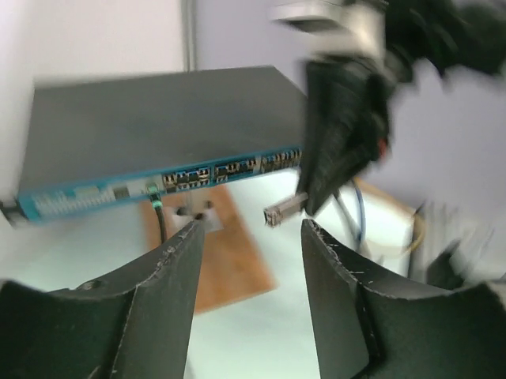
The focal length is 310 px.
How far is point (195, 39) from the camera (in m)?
0.827
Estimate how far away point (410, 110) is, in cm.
71.4
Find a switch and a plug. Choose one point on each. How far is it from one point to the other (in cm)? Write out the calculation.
Switch: pixel (158, 118), depth ~ 45.9 cm
Plug: pixel (283, 210), depth ~ 24.9 cm
Gap in the image plane ~ 20.8 cm
Depth gap = 45.9 - 24.9 = 21.0 cm
Straight-line distance = sqrt(gap in the image plane**2 + depth gap**2) = sqrt(20.8**2 + 21.0**2) = 29.6 cm
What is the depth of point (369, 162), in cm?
27.6
